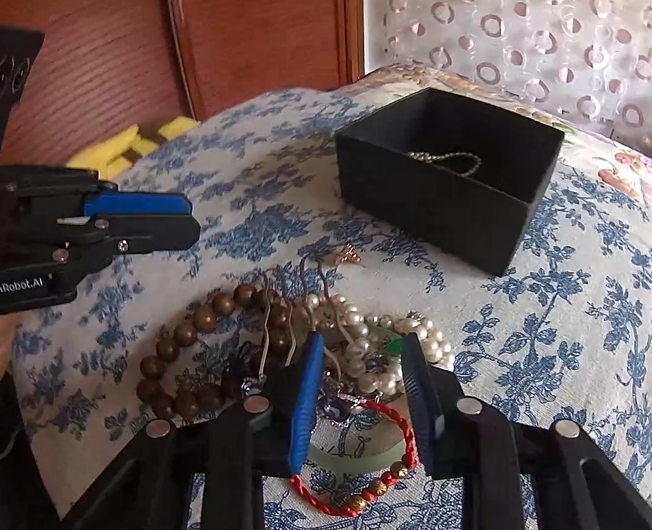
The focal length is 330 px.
What's the distance to the spot at 454,48 from the camera position (cm)?
=> 161.6 centimeters
6.7 centimeters: is the spot at 478,376 farther than that from the camera? Yes or no?
=> Yes
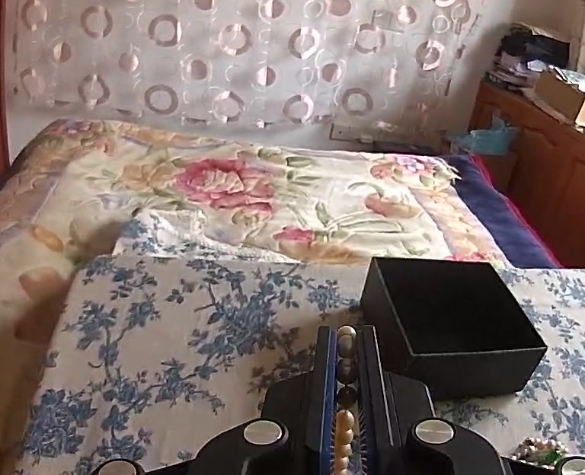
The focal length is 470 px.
What's the distance to the spot at 110,183 from the camera position (cm)?
=> 116.7 centimeters
400 centimeters: is the spot at 506,6 farther than that from the camera? Yes or no?
=> No
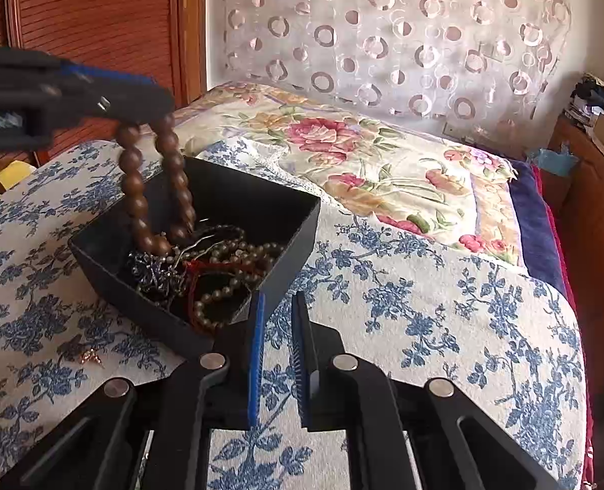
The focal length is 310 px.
What's the distance to the spot at 451,298 from the camera position (cm)?
=> 23.2 centimeters
200 centimeters: is the spot at 385,199 farther than that from the camera? Yes or no?
=> No
